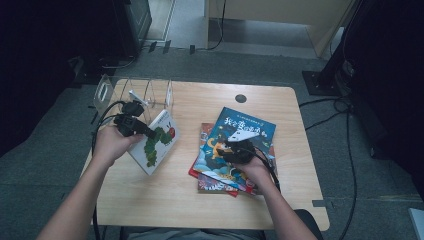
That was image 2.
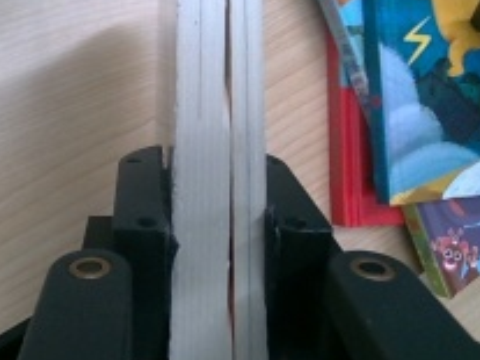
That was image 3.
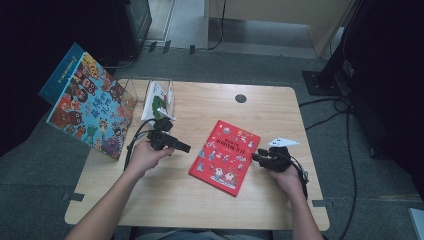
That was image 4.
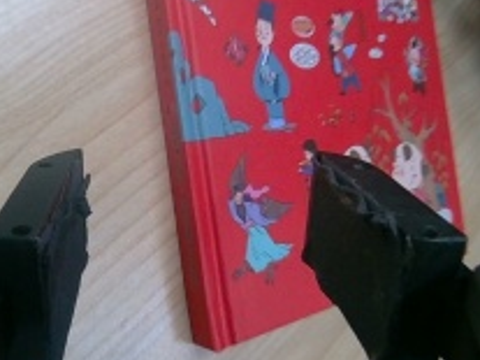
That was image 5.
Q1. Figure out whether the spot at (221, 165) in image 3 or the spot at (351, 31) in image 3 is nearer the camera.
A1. The spot at (221, 165) in image 3

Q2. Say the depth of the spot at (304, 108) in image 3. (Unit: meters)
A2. 0.266 meters

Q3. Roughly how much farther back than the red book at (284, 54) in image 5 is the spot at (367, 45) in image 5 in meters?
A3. 0.039 meters

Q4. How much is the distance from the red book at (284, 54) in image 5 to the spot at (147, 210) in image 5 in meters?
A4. 0.083 meters

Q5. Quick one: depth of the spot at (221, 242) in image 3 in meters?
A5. 0.086 meters

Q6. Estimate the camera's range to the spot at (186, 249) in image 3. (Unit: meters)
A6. 0.084 meters

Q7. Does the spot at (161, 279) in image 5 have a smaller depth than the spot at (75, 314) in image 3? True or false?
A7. False

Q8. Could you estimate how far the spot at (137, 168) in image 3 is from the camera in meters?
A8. 0.103 meters

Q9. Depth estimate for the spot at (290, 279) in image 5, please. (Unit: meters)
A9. 0.193 meters

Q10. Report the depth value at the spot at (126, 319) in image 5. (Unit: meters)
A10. 0.157 meters

